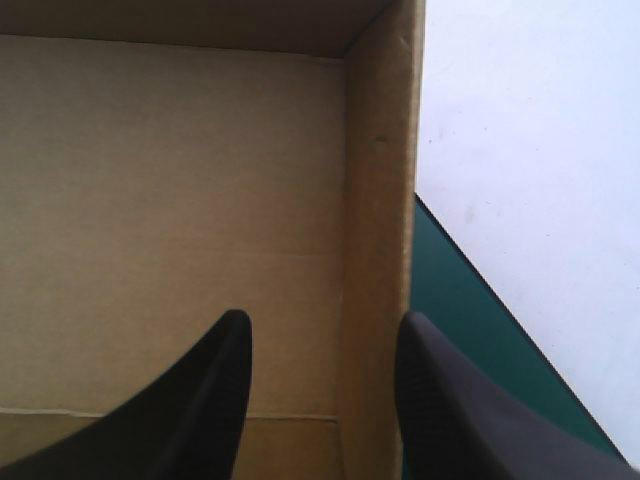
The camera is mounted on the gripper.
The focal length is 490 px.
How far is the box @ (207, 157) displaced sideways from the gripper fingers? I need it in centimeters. 5.3 cm left
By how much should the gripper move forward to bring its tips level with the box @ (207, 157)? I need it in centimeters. 12.1 cm
